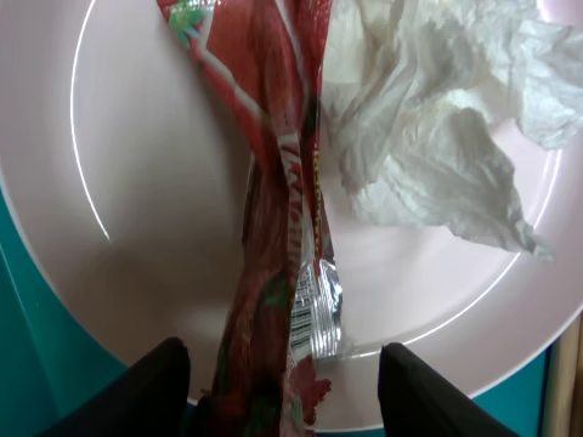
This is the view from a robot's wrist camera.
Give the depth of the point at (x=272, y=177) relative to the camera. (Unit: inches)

Its depth is about 3.8 inches.

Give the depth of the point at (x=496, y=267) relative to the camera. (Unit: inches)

Its depth is about 5.3 inches.

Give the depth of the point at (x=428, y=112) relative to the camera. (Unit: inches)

Its depth is about 3.7 inches.

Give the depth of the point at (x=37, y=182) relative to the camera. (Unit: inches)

Its depth is about 4.2 inches.

